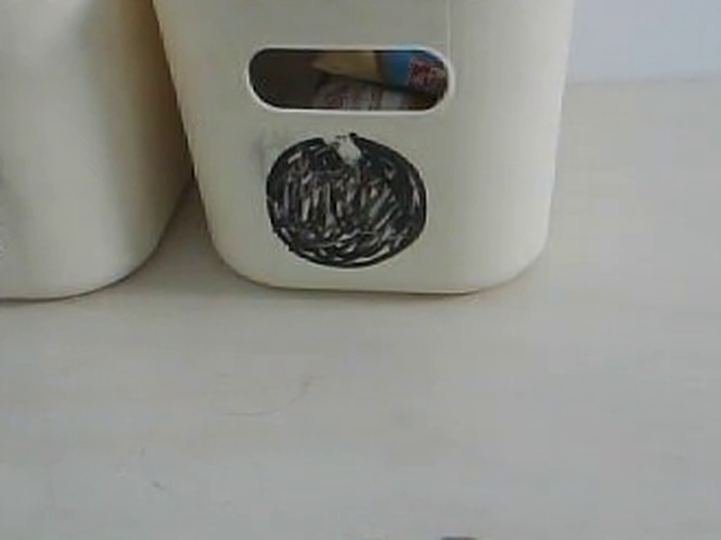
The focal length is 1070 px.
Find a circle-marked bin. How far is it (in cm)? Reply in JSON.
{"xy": [422, 200], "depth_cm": 44.1}
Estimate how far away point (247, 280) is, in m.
0.496
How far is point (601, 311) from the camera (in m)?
0.467
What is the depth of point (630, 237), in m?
0.517
